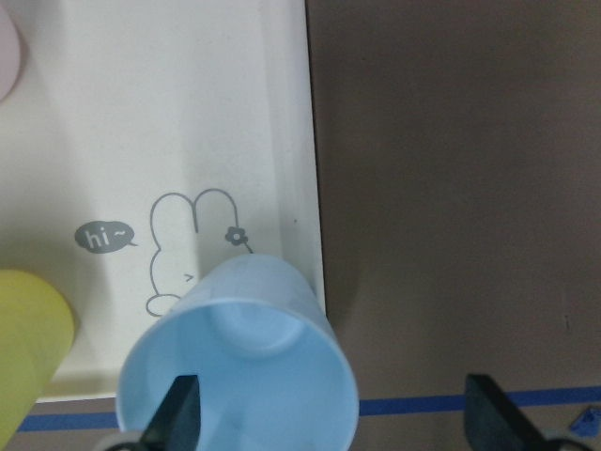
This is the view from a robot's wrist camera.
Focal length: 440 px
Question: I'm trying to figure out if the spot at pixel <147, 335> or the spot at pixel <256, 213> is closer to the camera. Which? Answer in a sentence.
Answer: Of the two, the spot at pixel <147, 335> and the spot at pixel <256, 213>, the one nearest the camera is the spot at pixel <147, 335>.

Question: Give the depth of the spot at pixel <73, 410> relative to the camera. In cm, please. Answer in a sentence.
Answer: In camera coordinates, the spot at pixel <73, 410> has a depth of 23.4cm.

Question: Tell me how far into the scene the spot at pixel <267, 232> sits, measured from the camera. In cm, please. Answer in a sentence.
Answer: The image puts the spot at pixel <267, 232> at a depth of 21.2cm.

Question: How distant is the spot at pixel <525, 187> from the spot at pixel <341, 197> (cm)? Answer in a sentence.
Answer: distance from the spot at pixel <341, 197> to the spot at pixel <525, 187> is roughly 9.0cm

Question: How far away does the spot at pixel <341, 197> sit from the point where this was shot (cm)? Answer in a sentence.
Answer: The distance between the camera and the spot at pixel <341, 197> comes out to 21.1cm.

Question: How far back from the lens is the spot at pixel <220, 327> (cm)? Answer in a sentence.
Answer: From the lens, the spot at pixel <220, 327> is about 21.8cm away.

